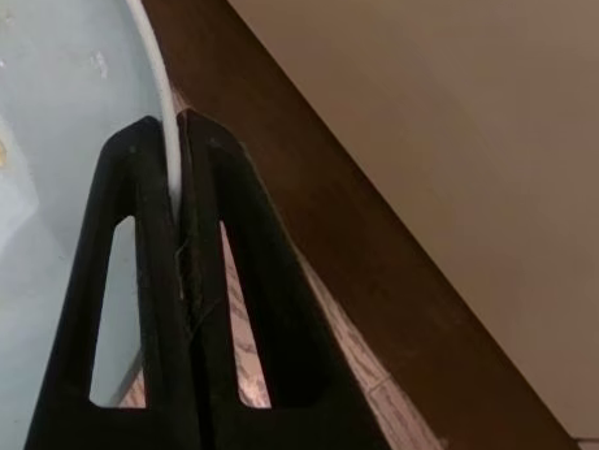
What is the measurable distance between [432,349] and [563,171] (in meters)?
0.315

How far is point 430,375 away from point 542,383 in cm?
13.0

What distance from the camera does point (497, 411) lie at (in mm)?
775

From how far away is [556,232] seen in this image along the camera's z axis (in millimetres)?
530

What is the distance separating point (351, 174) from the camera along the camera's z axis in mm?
790

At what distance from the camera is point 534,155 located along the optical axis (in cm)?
50.0

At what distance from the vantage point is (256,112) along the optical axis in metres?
0.785

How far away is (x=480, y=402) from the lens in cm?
77.3

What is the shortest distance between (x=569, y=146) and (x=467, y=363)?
0.344m

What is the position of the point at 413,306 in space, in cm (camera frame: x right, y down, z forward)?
(9.3, 7.0, 77.8)

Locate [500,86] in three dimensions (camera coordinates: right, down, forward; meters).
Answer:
(0.105, -0.076, 0.487)

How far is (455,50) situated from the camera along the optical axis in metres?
0.496

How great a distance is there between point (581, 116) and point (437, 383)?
368mm

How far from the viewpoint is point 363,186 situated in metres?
0.789

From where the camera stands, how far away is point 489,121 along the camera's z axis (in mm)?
514

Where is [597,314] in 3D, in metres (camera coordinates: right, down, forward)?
(0.169, 0.051, 0.549)
